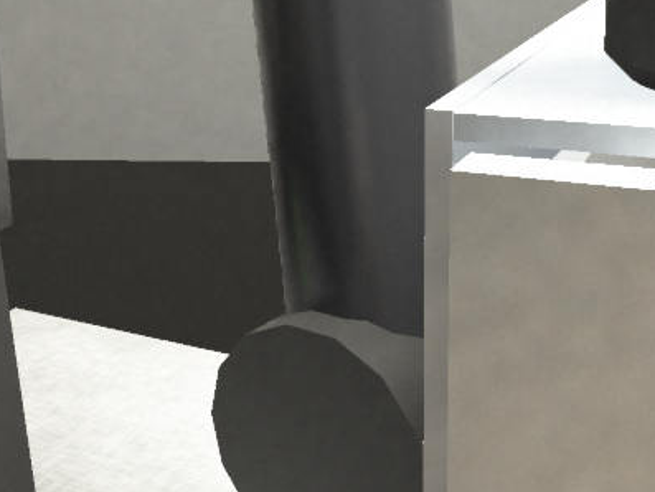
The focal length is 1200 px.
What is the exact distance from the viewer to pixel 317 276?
1.671ft

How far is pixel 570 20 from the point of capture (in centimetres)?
36.5

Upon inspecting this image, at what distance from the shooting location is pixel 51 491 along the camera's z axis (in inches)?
31.24

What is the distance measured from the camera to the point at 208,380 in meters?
0.95
